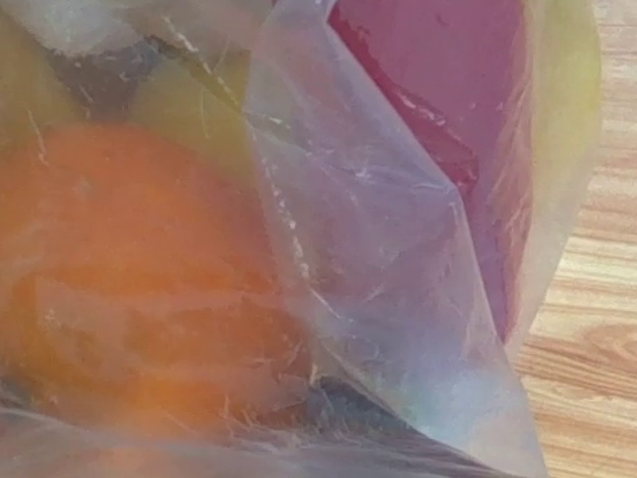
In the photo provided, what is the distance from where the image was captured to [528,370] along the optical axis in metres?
0.270

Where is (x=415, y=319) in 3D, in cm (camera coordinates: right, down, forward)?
(2.5, 2.2, 25.0)

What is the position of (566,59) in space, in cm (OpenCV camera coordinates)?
(5.5, -4.1, 22.5)

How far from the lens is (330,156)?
235mm

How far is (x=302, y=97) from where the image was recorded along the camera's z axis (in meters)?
0.229

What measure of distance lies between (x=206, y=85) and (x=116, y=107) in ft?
0.078

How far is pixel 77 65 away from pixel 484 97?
10.1cm

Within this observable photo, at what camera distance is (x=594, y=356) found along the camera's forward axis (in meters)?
0.267

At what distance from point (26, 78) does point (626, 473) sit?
0.693ft

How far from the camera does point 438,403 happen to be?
0.259 meters

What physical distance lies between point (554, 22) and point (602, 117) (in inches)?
1.08

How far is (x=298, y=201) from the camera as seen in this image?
9.34 inches

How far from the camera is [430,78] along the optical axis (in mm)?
227

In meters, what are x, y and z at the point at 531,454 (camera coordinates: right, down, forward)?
(0.062, 0.065, 0.282)

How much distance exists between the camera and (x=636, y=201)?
0.244 m

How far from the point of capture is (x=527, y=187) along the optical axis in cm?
24.1

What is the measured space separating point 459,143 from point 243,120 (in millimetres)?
54
